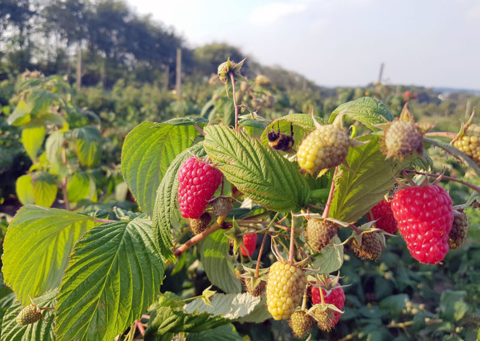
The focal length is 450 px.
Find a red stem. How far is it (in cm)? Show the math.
Pixel: (330, 196)
Endpoints: (324, 218), (337, 165)
Size in pixels = √((337 - 324)² + (218 - 165)²) = 55 px
True size ≈ 1.9 cm
Depth = focal length × true size / size in pixels = 450 × 1.9 / 55 = 15.5 cm
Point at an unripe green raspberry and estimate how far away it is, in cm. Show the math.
Pixel: (284, 289)
Endpoints: (279, 319), (288, 263)
Size in pixels = √((288 - 279)² + (319 - 263)²) = 57 px
True size ≈ 2.1 cm
Depth = focal length × true size / size in pixels = 450 × 2.1 / 57 = 16.6 cm
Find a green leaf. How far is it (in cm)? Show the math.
Pixel: (169, 201)
Endpoints: (162, 255), (183, 150)
Size in pixels = √((183 - 162)² + (255 - 150)²) = 107 px
True size ≈ 4.5 cm
Depth = focal length × true size / size in pixels = 450 × 4.5 / 107 = 18.9 cm
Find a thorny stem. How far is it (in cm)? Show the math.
Pixel: (234, 99)
Endpoints: (231, 72), (237, 129)
Size in pixels = √((237 - 231)² + (129 - 72)²) = 57 px
True size ≈ 2.6 cm
Depth = focal length × true size / size in pixels = 450 × 2.6 / 57 = 20.5 cm
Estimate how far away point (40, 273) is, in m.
0.221
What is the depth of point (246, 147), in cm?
17.0
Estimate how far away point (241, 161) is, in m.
0.168
